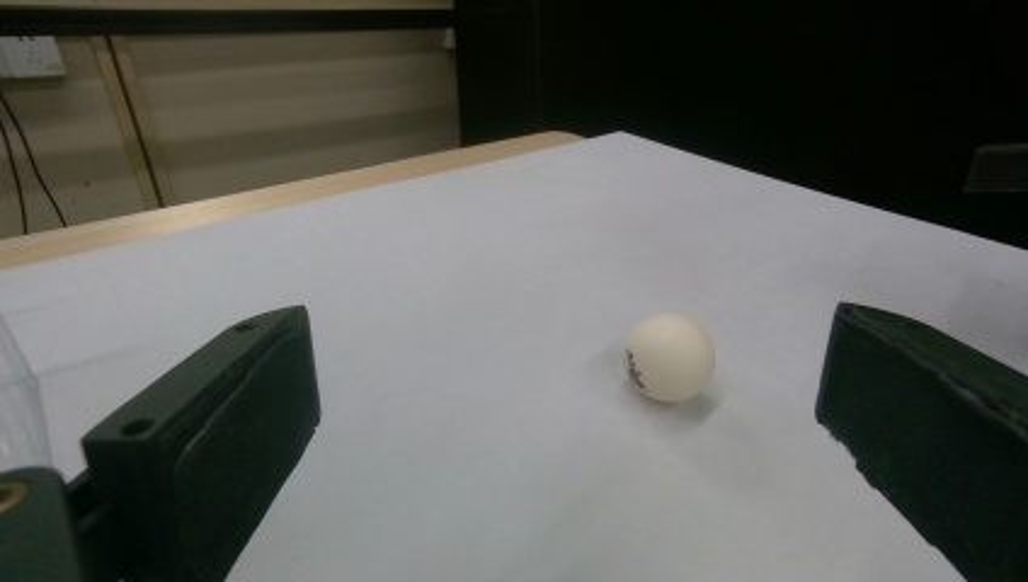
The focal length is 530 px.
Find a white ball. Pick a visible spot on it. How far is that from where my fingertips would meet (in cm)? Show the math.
Where the fingertips would meet: at (559, 326), depth: about 11.4 cm
White ball: at (670, 355), depth: about 22.3 cm
Forward = object depth - fingertip depth = 22.3 - 11.4 = 10.9 cm
Right of the fingertips: about 5.7 cm
Down from the fingertips: about 2.0 cm
Total distance = sqrt(forward^2 + right^2 + down^2) = sqrt(10.9^2 + 5.7^2 + 2.0^2) = 12.5 cm
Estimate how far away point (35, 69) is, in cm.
109.2
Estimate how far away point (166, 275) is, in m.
0.310
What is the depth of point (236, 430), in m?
0.065
